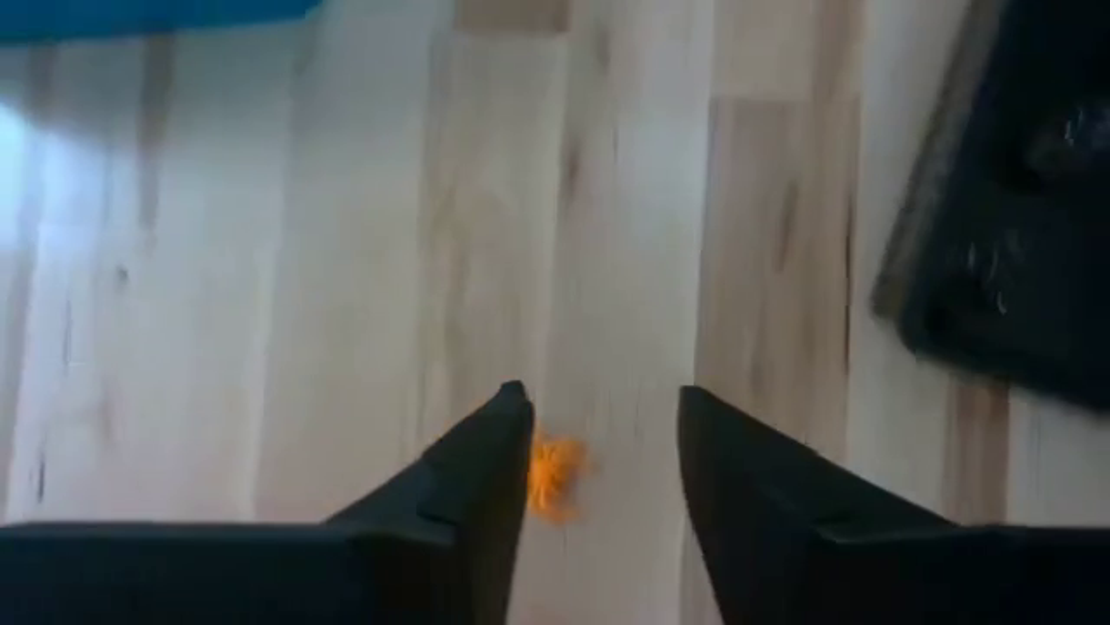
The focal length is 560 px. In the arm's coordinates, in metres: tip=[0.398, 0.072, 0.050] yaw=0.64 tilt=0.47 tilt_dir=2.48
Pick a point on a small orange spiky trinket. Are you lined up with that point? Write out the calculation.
Small orange spiky trinket: pixel (557, 452)
Going straight down, the gripper lands at: (620, 401)
Error right in the picture ≈ -0.019 m
Error up in the picture ≈ -0.015 m
Picture right, in the arm's axes = (cos(yaw), sin(yaw)) = (cos(0.64), sin(0.64)) = (0.802, 0.597)
Picture up, in the arm's axes = (-sin(yaw), cos(yaw)) = (-0.597, 0.802)
Move = error right × picture right + error up × picture up = -0.019 × (0.802, 0.597) + (-0.015) × (-0.597, 0.802) = (-0.006, -0.023) m
Target = tip + move = (0.398, 0.072) + (-0.006, -0.023) = (0.392, 0.049) m
Distance to move = √((-0.006)² + (-0.023)²) = 0.024 m
Lined up (within 0.02 m)? 0.024 ≥ 0.02, so no
